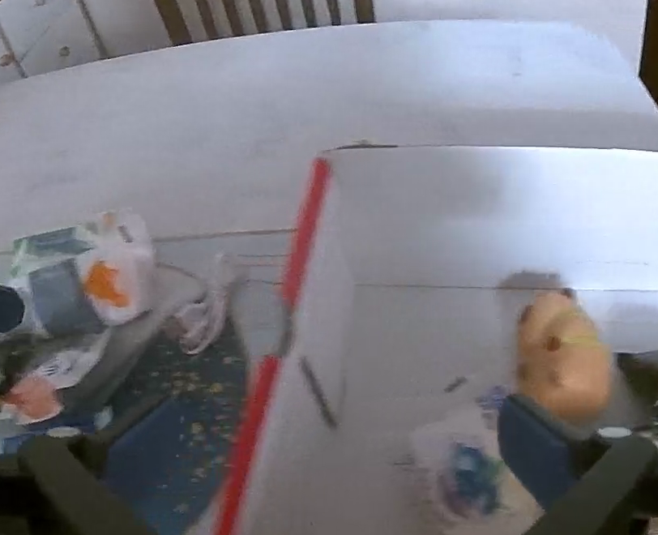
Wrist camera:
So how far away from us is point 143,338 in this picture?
About 0.396 m from the camera.
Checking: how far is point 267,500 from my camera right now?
0.226 m from the camera.
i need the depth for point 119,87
That's 0.625 m.
